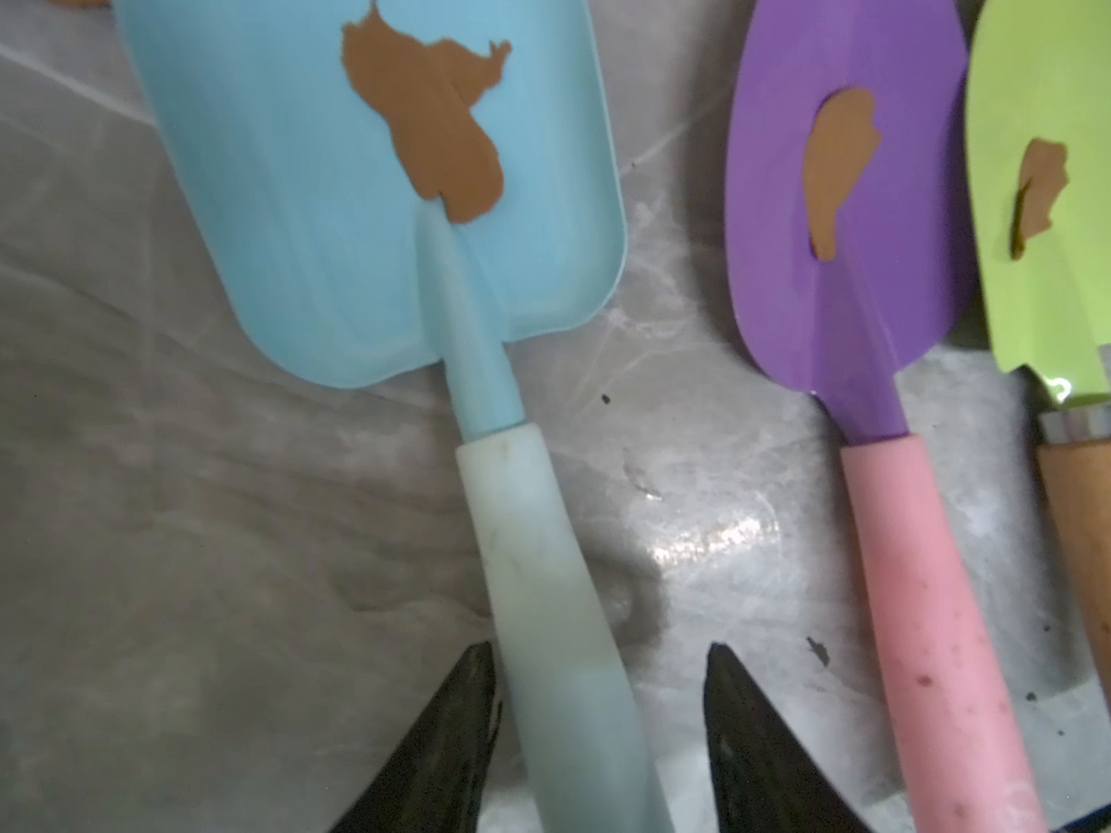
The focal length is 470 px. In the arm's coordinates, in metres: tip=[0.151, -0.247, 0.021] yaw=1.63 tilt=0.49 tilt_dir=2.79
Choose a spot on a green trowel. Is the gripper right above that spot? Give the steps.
Green trowel: pixel (1066, 179)
Going straight down, the gripper lands at: (596, 676)
Error right in the image ≈ 0.127 m
Error up in the image ≈ 0.106 m
Image right, in the arm's axes = (cos(yaw), sin(yaw)) = (cos(1.63), sin(1.63)) = (-0.059, 0.998)
Image up, in the arm's axes = (-sin(yaw), cos(yaw)) = (-0.998, -0.059)
Move = error right * image right + error up * image up = 0.127 * (-0.059, 0.998) + 0.106 * (-0.998, -0.059) = (-0.113, 0.120) m
New position = tip + move = (0.151, -0.247) + (-0.113, 0.120) = (0.038, -0.127) m
Distance to move = sqrt((-0.113)^2 + 0.120^2) = 0.165 m
Lined up (within 0.02 m)? 0.165 >= 0.02, so no
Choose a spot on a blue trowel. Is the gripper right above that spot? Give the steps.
Blue trowel: pixel (394, 216)
Going straight down, the gripper lands at: (596, 676)
Error right in the image ≈ -0.039 m
Error up in the image ≈ 0.086 m
Image right, in the arm's axes = (cos(yaw), sin(yaw)) = (cos(1.63), sin(1.63)) = (-0.059, 0.998)
Image up, in the arm's axes = (-sin(yaw), cos(yaw)) = (-0.998, -0.059)
Move = error right * image right + error up * image up = -0.039 * (-0.059, 0.998) + 0.086 * (-0.998, -0.059) = (-0.084, -0.044) m
New position = tip + move = (0.151, -0.247) + (-0.084, -0.044) = (0.067, -0.291) m
Distance to move = sqrt((-0.084)^2 + (-0.044)^2) = 0.095 m
Lined up (within 0.02 m)? 0.095 >= 0.02, so no
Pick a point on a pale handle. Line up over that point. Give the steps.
Pale handle: pixel (545, 577)
Going straight down, the gripper lands at: (596, 676)
Error right in the image ≈ -0.012 m
Error up in the image ≈ 0.023 m
Image right, in the arm's axes = (cos(yaw), sin(yaw)) = (cos(1.63), sin(1.63)) = (-0.059, 0.998)
Image up, in the arm's axes = (-sin(yaw), cos(yaw)) = (-0.998, -0.059)
Move = error right * image right + error up * image up = -0.012 * (-0.059, 0.998) + 0.023 * (-0.998, -0.059) = (-0.022, -0.013) m
New position = tip + move = (0.151, -0.247) + (-0.022, -0.013) = (0.129, -0.260) m
Distance to move = sqrt((-0.022)^2 + (-0.013)^2) = 0.026 m
Lined up before the move (within 0.02 m)? 0.026 >= 0.02, so no
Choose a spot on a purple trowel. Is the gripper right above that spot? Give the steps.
Purple trowel: pixel (848, 216)
Going straight down, the gripper lands at: (596, 676)
Error right in the image ≈ 0.063 m
Error up in the image ≈ 0.092 m
Image right, in the arm's axes = (cos(yaw), sin(yaw)) = (cos(1.63), sin(1.63)) = (-0.059, 0.998)
Image up, in the arm's axes = (-sin(yaw), cos(yaw)) = (-0.998, -0.059)
Move = error right * image right + error up * image up = 0.063 * (-0.059, 0.998) + 0.092 * (-0.998, -0.059) = (-0.096, 0.057) m
New position = tip + move = (0.151, -0.247) + (-0.096, 0.057) = (0.055, -0.190) m
Distance to move = sqrt((-0.096)^2 + 0.057^2) = 0.112 m
Lined up (within 0.02 m)? 0.112 >= 0.02, so no
